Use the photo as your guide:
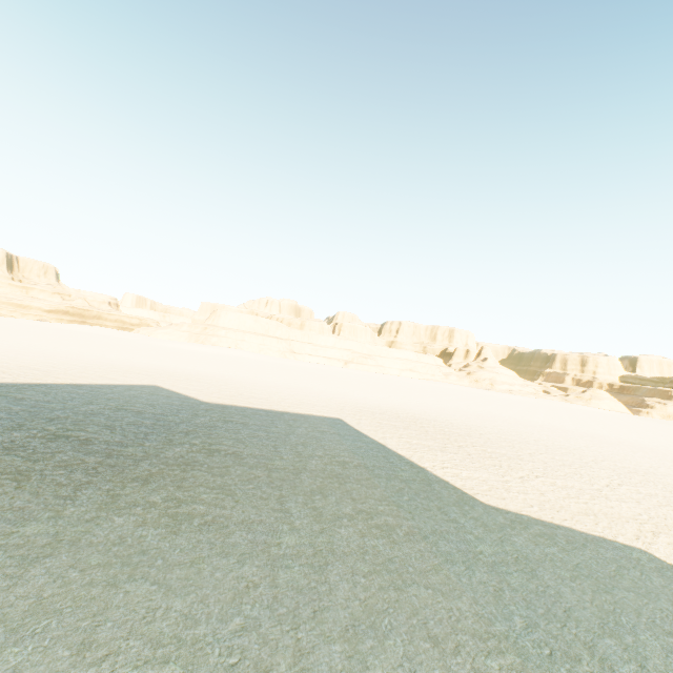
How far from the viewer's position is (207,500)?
650 centimetres

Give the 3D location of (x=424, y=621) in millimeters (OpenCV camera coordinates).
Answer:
(1108, 3603, 4246)

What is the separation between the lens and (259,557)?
499 centimetres

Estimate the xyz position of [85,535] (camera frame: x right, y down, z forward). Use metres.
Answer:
(-3.62, 2.88, 4.86)

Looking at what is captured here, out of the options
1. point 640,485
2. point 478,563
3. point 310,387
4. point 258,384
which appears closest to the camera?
point 478,563

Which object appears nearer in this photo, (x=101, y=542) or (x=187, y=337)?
(x=101, y=542)

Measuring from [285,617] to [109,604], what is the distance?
197cm

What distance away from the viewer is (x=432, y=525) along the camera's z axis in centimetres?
695

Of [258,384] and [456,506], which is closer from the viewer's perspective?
[456,506]

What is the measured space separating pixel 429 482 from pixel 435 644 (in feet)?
19.4

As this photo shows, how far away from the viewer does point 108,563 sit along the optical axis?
14.4 feet

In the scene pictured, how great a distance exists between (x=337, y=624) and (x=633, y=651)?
12.7 ft

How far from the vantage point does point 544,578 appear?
18.5ft

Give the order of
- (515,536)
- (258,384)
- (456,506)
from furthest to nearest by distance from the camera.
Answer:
(258,384) → (456,506) → (515,536)

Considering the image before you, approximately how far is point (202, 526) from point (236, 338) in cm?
7612

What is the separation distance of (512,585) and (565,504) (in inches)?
225

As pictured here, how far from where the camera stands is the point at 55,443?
26.5 ft

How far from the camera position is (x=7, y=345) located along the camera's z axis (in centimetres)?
2544

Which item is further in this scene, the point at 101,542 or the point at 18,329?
the point at 18,329

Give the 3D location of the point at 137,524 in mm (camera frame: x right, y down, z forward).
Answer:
(-3165, 2981, 5344)

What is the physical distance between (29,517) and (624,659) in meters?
8.31

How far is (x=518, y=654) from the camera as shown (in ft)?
13.0

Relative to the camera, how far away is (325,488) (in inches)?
314
